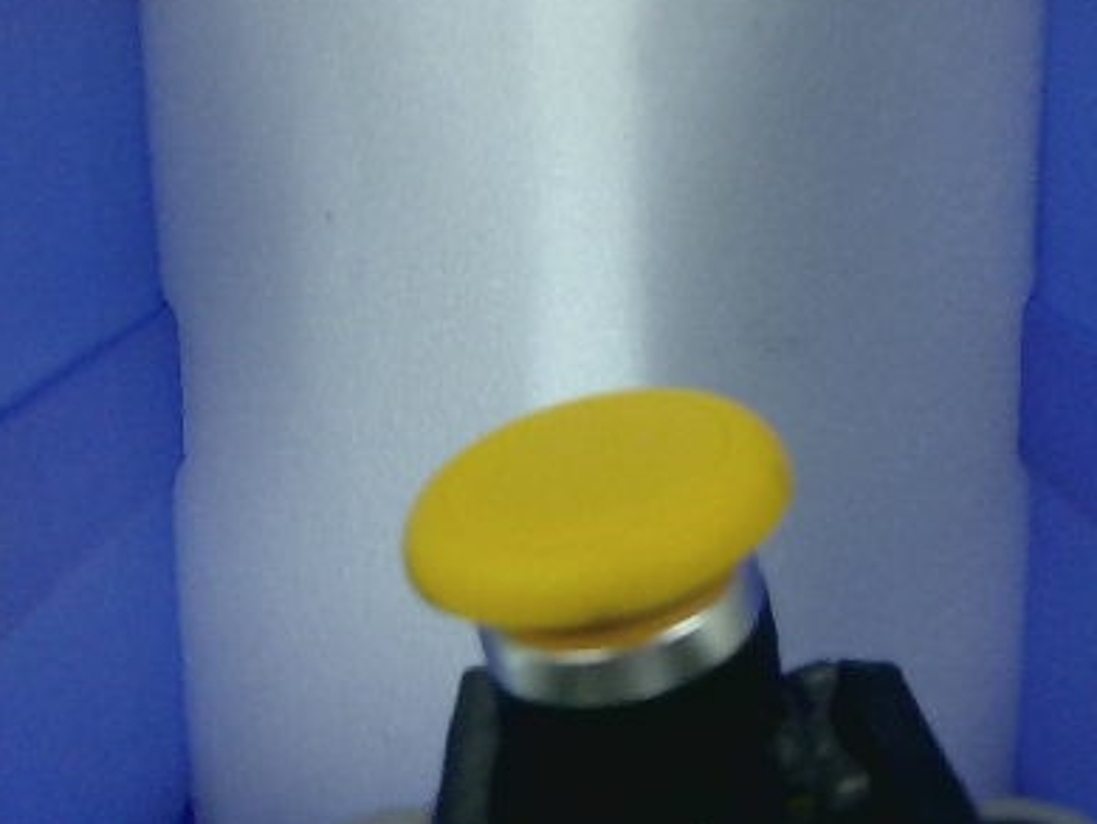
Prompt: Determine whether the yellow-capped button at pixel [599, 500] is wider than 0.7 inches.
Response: yes

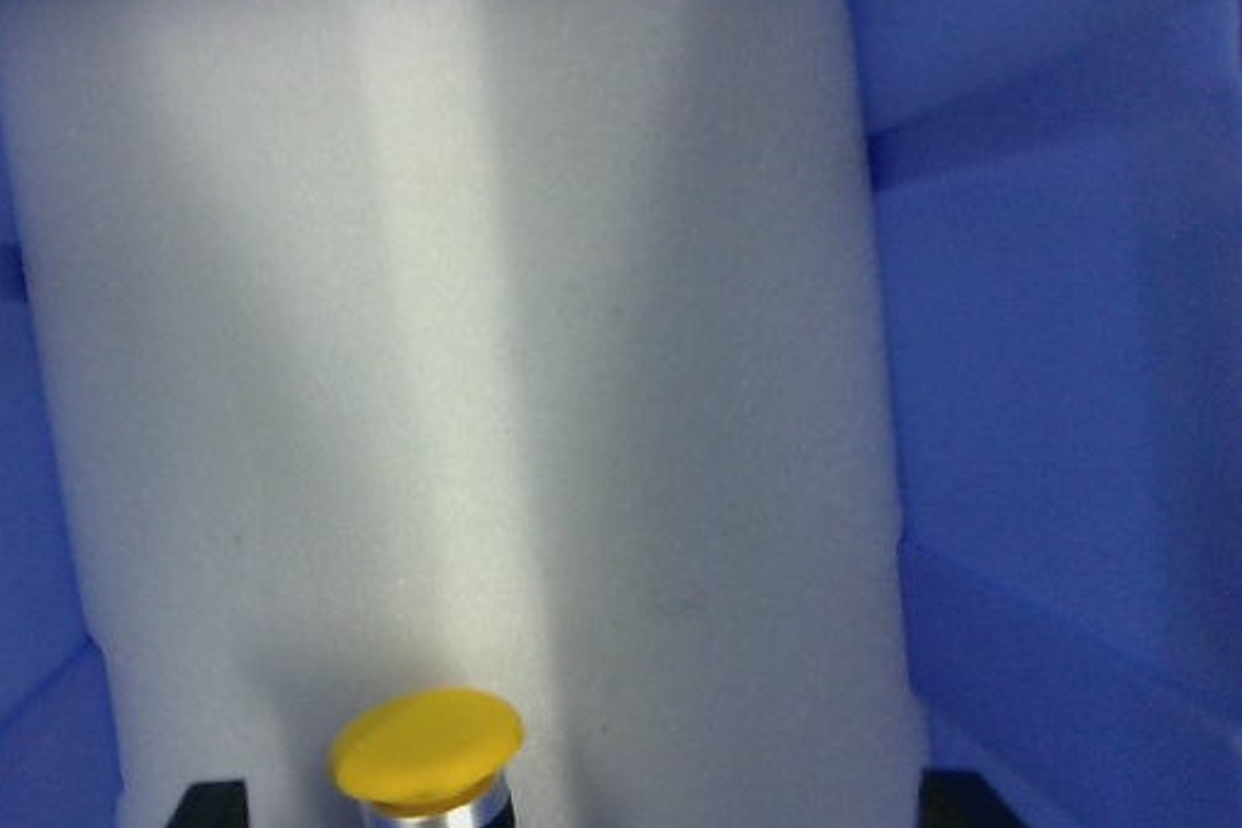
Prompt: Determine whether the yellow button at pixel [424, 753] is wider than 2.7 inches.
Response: no

